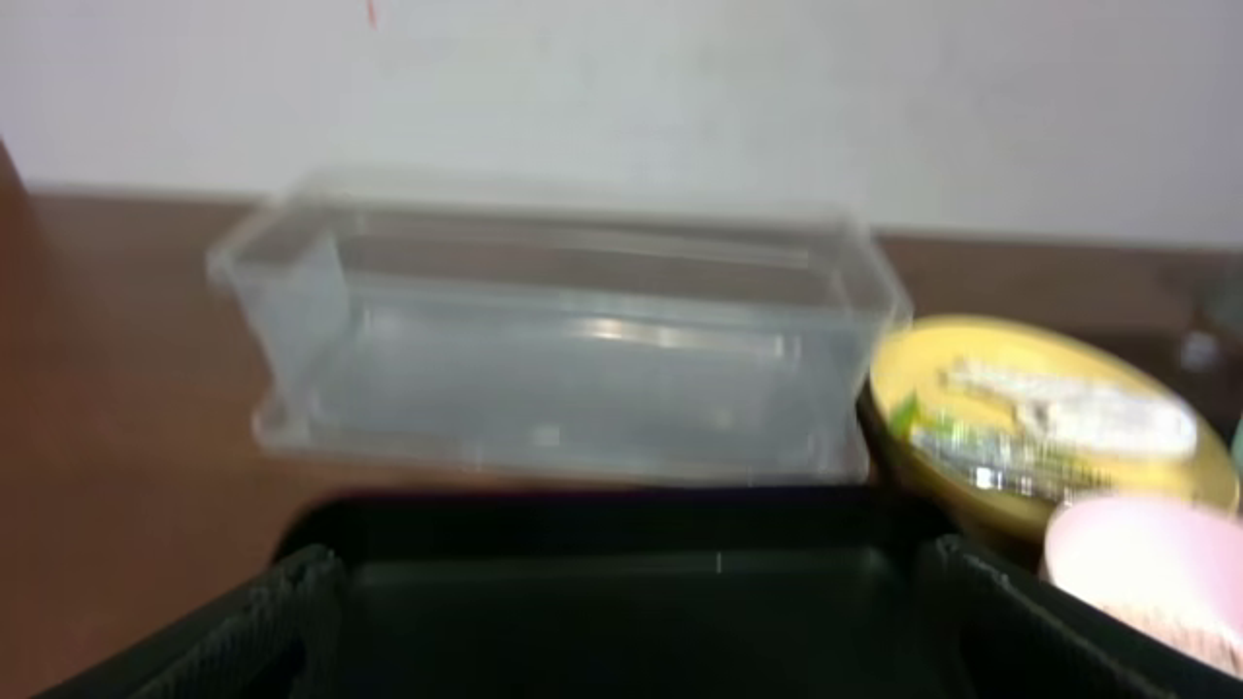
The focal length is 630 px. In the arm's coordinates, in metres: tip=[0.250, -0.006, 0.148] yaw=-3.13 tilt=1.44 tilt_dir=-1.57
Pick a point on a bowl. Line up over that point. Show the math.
Bowl: pixel (1141, 550)
Spot straight below the gripper: below the image
Offset right in the image ≈ 0.231 m
Offset up in the image ≈ 0.114 m
Image right, in the arm's axes = (cos(yaw), sin(yaw)) = (cos(-3.13), sin(-3.13)) = (-1.000, -0.012)
Image up, in the arm's axes = (-sin(yaw), cos(yaw)) = (0.012, -1.000)
Move = offset right · image right + offset up · image up = 0.231 · (-1.000, -0.012) + 0.114 · (0.012, -1.000) = (-0.230, -0.117) m
New position = tip + move = (0.250, -0.006) + (-0.230, -0.117) = (0.020, -0.123) m
Distance to move = √((-0.230)² + (-0.117)²) = 0.258 m
Already lined up (within 0.02 m)? 0.258 ≥ 0.02, so no
